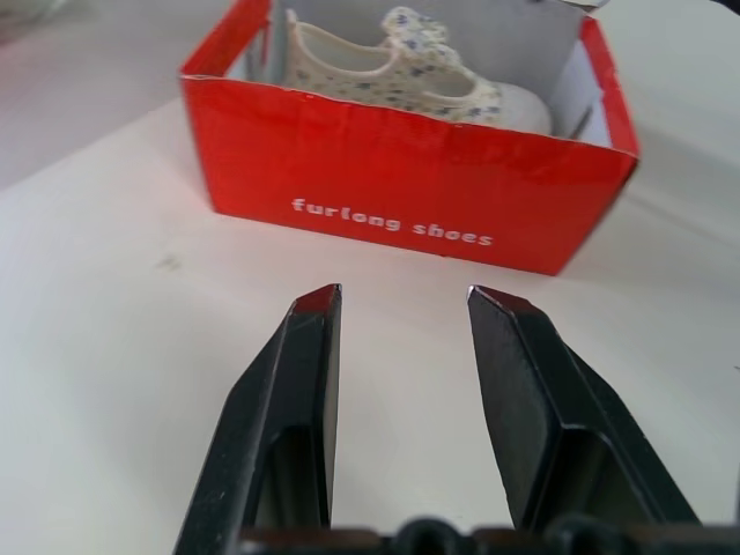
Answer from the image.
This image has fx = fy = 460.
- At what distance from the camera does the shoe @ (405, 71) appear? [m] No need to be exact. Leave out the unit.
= 0.26
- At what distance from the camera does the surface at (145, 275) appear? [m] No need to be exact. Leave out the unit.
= 0.22
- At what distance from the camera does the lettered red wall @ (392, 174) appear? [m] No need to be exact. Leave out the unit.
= 0.21
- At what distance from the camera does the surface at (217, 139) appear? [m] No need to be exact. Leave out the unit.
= 0.21
